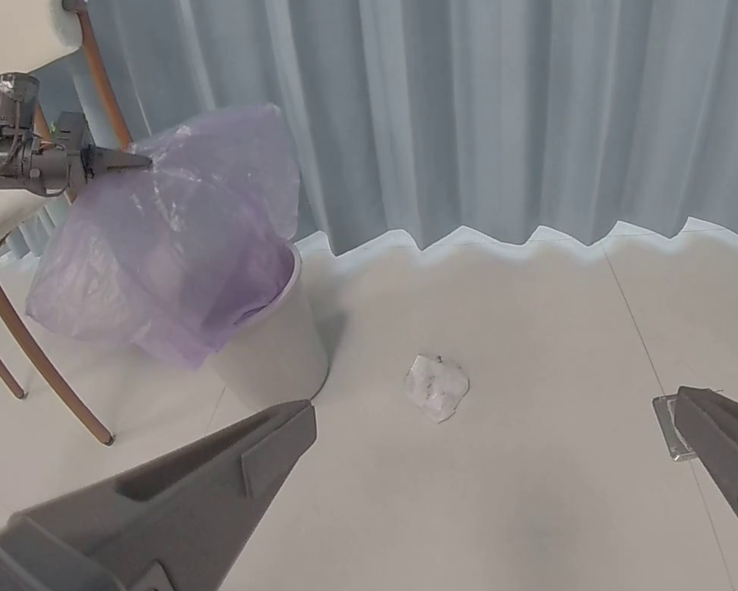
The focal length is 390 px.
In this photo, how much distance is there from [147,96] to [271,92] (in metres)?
0.28

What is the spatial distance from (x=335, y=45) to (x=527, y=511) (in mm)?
839

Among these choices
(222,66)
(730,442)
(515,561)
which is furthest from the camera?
(222,66)

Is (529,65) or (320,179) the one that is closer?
(529,65)

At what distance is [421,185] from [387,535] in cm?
62.8

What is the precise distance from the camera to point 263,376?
634 millimetres

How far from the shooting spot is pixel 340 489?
1.954ft

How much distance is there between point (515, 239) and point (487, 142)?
0.24 m

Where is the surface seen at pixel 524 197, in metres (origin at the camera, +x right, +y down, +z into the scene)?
(0.320, -0.202, 0.762)

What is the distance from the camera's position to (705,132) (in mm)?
549

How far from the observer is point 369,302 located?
872 mm

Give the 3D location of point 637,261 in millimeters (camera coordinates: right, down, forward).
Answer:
(601, -58, 750)

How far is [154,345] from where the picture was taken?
1.564 ft

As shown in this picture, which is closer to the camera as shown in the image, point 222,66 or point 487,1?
point 487,1

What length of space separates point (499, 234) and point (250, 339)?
58.5 centimetres

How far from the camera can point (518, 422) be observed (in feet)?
1.94

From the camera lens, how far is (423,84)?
0.67 m

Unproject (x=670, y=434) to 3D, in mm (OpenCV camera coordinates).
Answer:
(436, 239, 481)

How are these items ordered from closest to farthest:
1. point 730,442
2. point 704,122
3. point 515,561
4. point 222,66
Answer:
point 730,442
point 515,561
point 704,122
point 222,66

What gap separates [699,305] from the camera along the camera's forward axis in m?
0.61

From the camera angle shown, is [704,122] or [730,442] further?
[704,122]

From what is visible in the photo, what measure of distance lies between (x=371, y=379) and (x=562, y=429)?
13.28 inches

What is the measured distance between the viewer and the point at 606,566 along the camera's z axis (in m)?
0.41
